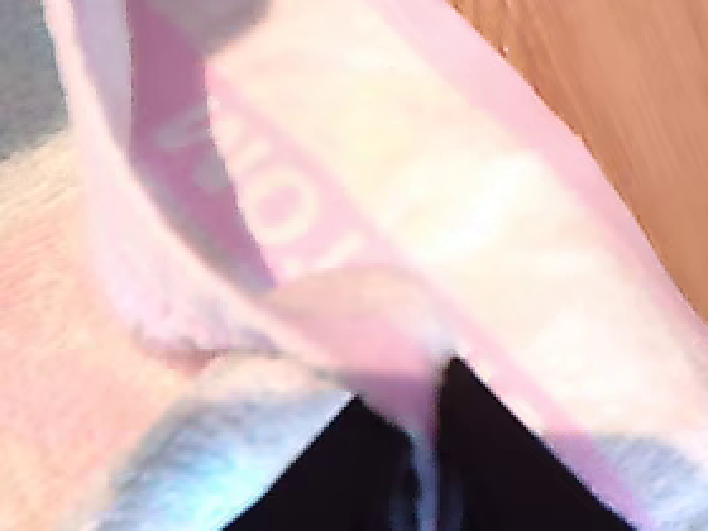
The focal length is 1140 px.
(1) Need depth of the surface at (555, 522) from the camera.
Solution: 93 mm
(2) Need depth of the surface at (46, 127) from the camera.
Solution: 195 mm
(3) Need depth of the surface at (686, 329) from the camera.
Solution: 207 mm
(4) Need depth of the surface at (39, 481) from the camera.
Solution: 190 mm
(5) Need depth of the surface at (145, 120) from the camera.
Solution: 199 mm
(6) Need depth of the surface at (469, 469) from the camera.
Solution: 104 mm
